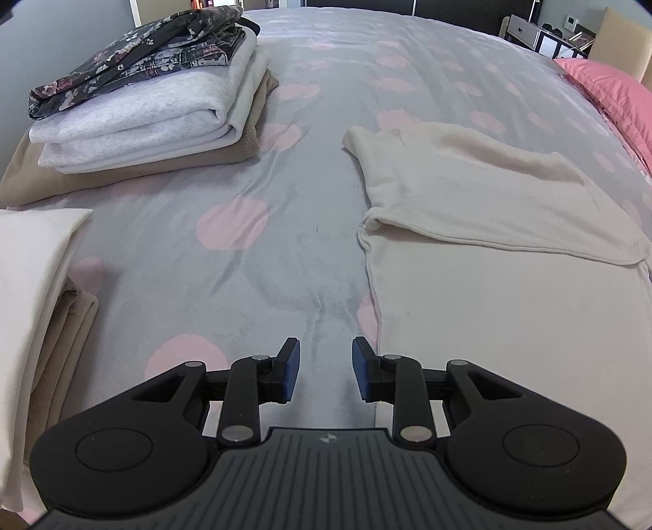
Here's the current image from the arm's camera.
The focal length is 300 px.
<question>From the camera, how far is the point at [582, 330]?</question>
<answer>That's 23.9cm.</answer>
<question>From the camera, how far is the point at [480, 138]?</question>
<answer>That's 34.7cm.</answer>
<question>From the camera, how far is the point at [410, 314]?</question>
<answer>That's 24.3cm.</answer>
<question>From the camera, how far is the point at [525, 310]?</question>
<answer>That's 24.5cm.</answer>
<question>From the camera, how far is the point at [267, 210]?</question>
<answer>That's 30.0cm.</answer>
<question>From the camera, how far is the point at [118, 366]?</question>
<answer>That's 21.1cm.</answer>
